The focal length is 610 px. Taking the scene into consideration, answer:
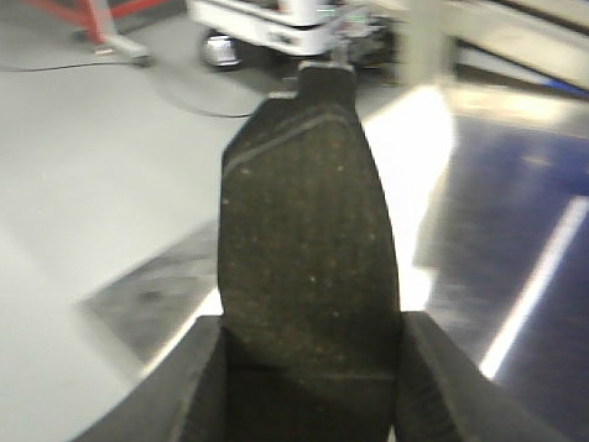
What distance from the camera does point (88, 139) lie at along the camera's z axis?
7.676ft

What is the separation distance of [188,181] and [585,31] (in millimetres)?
1554

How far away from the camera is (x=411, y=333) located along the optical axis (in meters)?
0.108

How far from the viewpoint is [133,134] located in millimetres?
2341

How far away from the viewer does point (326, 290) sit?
114mm

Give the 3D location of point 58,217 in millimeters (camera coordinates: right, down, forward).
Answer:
(-744, -12, 1966)

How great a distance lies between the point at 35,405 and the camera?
141.0 cm

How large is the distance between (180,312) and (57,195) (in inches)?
69.64

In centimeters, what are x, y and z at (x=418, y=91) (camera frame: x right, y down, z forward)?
(14.1, -14.7, 68.6)

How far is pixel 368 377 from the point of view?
11.5cm

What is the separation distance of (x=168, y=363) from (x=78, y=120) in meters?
2.538

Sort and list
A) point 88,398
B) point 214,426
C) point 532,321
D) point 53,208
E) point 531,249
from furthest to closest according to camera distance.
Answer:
point 53,208 → point 88,398 → point 531,249 → point 532,321 → point 214,426

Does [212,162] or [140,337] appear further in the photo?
[212,162]

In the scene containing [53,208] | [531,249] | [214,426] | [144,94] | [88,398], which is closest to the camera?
[214,426]

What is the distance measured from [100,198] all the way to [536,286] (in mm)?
1780

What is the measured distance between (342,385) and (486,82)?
64.1 centimetres

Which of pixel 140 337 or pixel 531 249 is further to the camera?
pixel 531 249

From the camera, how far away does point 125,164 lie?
7.156ft

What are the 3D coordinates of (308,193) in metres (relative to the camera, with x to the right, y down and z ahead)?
(0.003, -0.005, 0.113)

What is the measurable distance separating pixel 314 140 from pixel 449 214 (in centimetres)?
42.1

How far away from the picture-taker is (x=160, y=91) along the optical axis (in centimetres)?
261.1

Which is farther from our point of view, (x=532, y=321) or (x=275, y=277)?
(x=532, y=321)

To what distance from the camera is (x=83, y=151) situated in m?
2.269
